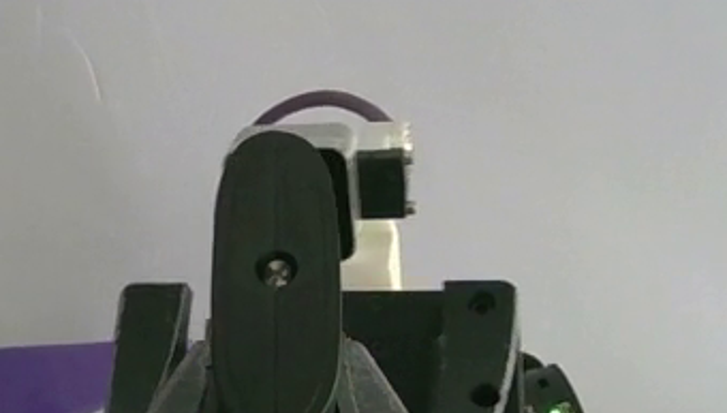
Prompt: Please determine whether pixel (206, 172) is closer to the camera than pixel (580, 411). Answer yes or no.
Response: no

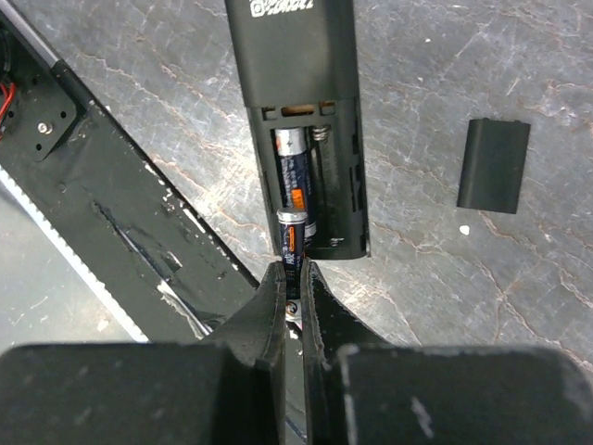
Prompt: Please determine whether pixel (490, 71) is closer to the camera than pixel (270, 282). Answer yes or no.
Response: no

